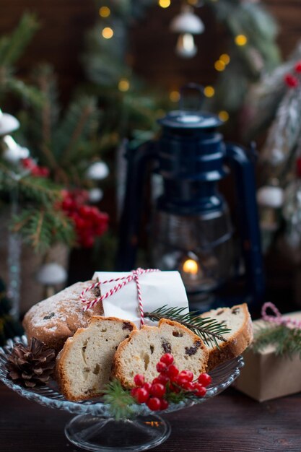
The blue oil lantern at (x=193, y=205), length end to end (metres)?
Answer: around 0.259 metres
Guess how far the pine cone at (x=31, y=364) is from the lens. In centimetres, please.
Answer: around 96.1 centimetres
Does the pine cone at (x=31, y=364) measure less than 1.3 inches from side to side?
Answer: no
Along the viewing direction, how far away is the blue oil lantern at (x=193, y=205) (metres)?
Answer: around 1.262 metres
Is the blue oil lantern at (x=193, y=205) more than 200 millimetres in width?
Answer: no
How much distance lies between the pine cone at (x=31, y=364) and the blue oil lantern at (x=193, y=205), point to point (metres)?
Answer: around 0.373 metres
